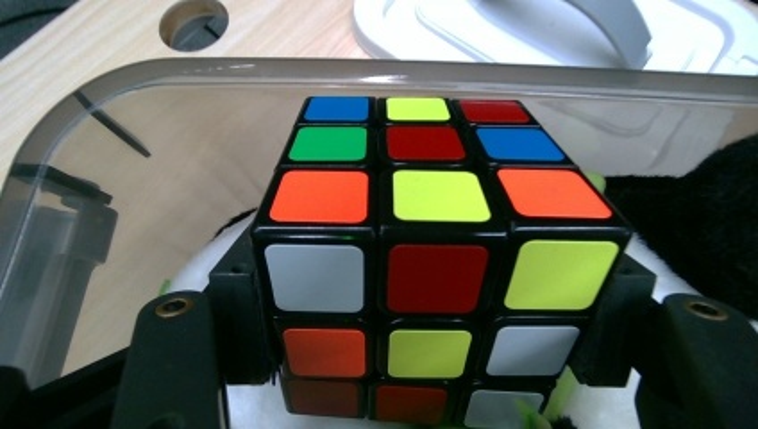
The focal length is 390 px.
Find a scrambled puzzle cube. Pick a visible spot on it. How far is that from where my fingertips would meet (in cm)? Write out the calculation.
Where the fingertips would meet: at (411, 240), depth ≈ 11.4 cm
Scrambled puzzle cube: at (433, 267), depth ≈ 6.0 cm
Forward = object depth - fingertip depth = 6.0 - 11.4 = -5.4 cm
Right of the fingertips ≈ -0.1 cm
Down from the fingertips ≈ 0.1 cm
Total distance = √(forward² + right² + down²) = √((-5.4)² + (-0.1)² + 0.1²) = 5.4 cm
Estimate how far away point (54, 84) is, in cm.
26.3
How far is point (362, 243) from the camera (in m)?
0.058
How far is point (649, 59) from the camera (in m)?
0.241
